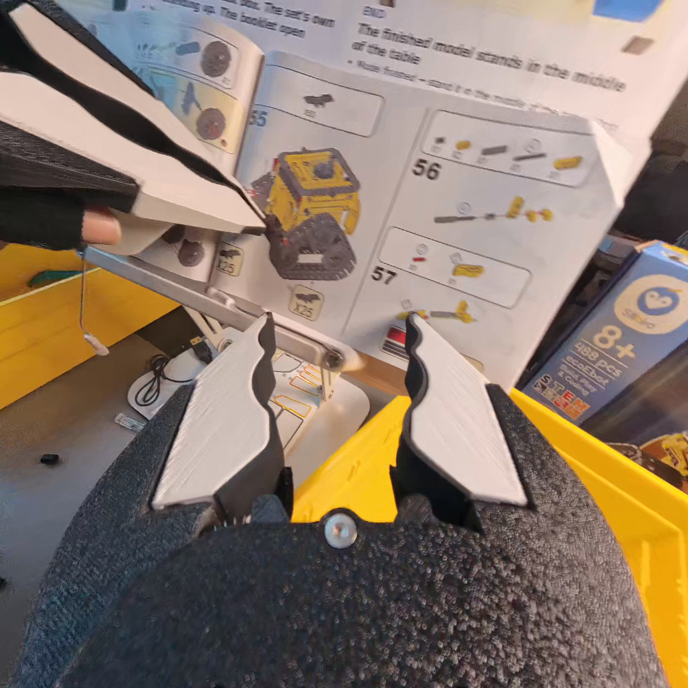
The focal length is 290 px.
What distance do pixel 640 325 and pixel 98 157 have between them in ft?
1.154

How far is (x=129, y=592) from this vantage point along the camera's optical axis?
0.146 feet

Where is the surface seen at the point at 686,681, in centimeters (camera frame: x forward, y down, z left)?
(15.1, 17.7, -17.9)

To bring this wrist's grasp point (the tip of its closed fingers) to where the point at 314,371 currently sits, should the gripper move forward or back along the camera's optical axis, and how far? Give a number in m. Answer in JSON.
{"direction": "forward", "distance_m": 0.204}

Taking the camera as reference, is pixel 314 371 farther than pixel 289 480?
Yes

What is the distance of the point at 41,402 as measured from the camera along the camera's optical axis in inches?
11.04

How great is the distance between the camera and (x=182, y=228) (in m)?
0.170

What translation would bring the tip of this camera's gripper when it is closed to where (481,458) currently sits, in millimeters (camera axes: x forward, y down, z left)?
(-84, 42, -33)

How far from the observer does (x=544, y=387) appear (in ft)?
1.012

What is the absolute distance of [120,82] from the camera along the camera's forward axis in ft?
0.375

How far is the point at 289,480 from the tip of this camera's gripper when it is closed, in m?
0.178

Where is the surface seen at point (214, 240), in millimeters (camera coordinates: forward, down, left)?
(175, -63, 78)

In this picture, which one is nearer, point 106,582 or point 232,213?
point 106,582

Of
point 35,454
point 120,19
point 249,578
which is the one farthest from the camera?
point 35,454

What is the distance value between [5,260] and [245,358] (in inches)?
19.42

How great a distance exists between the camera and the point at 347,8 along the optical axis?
0.451ft

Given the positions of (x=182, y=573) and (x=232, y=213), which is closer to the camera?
(x=182, y=573)

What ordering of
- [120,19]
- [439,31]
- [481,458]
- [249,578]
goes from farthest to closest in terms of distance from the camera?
[120,19], [439,31], [481,458], [249,578]

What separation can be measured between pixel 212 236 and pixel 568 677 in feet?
0.672

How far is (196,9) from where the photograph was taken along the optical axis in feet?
0.514

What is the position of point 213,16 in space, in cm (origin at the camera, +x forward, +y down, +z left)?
(15.5, -17.6, 7.0)

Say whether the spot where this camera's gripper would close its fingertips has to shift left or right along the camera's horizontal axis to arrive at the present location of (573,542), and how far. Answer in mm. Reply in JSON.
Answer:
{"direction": "right", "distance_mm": 43}

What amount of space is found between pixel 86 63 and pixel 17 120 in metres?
0.048

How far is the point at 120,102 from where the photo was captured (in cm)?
11.1

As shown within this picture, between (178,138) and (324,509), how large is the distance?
229 mm

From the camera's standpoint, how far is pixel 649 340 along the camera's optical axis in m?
0.231
